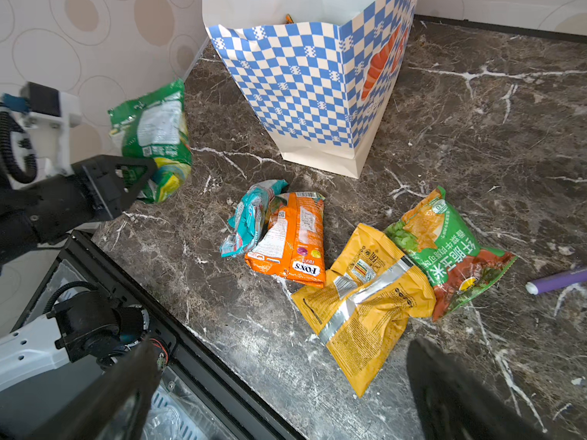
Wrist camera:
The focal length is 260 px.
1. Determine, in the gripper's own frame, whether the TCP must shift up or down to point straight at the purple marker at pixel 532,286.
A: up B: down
B: down
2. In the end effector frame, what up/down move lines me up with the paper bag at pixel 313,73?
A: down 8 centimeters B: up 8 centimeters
B: up 8 centimeters
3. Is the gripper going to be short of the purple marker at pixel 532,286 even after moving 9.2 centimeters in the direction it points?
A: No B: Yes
B: Yes
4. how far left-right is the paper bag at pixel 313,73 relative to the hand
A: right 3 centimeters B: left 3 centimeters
A: right 3 centimeters
